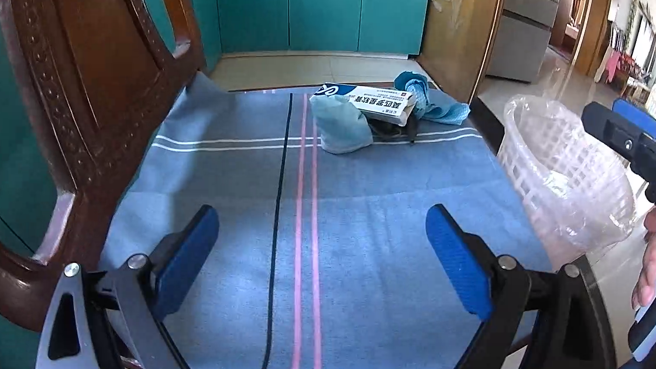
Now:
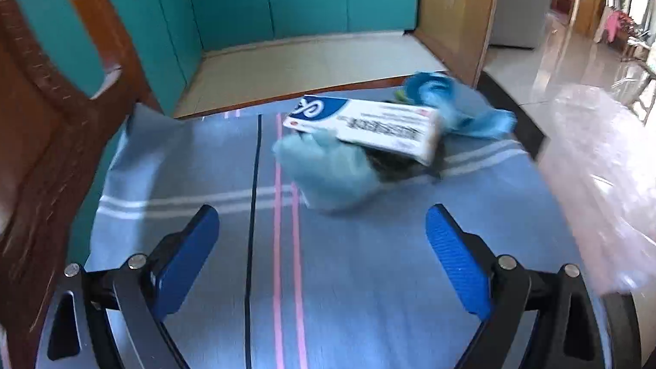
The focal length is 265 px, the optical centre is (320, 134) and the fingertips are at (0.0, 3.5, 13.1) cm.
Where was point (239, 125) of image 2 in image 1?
[275, 99]
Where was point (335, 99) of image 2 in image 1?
[347, 86]
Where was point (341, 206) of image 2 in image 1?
[347, 151]
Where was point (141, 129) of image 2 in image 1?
[198, 91]
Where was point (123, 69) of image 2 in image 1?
[191, 43]
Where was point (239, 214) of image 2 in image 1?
[274, 150]
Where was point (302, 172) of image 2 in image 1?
[326, 117]
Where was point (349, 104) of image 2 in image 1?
[357, 89]
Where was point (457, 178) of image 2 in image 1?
[426, 144]
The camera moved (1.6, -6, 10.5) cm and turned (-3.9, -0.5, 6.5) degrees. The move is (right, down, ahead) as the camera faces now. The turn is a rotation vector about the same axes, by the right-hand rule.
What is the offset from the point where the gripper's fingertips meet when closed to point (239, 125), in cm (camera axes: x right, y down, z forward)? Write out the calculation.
Match in image 1: (275, 99)
Lens distortion: small
Without the rotation = (275, 99) rotated by (3.9, 0.5, -6.5) degrees = (272, 86)
Disparity in y = 86 - 125 = -39 px
Pixels from centre = 86 - 134 = -48 px
Depth = (focal length * move down - pixels from centre * move ahead) / disparity = (265 * (-6) - (-48) * 10.5) / (-39) = (-1590 - (-504)) / (-39) = -1086 / (-39) = 27.8 cm
Right of the camera ≈ -8.8 cm
Down from the camera ≈ -1.0 cm
Offset = (right, down, depth) - fingertips = (-8.8, -1.0, 27.8) - (0.0, 3.5, 13.1) = (-8.8, -4.5, 14.7) cm
If I closed now, would that point be between the fingertips? no
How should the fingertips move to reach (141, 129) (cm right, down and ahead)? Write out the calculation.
Match in image 1: (198, 91)
Lens distortion: too large to triangulate
Estimated depth ≈ 24.4 cm
Right of the camera ≈ -19.8 cm
Down from the camera ≈ -0.6 cm
Offset = (right, down, depth) - fingertips = (-19.8, -0.6, 24.4) - (0.0, 3.5, 13.1) = (-19.8, -4.1, 11.3) cm
If I closed now, would that point be between the fingertips? no
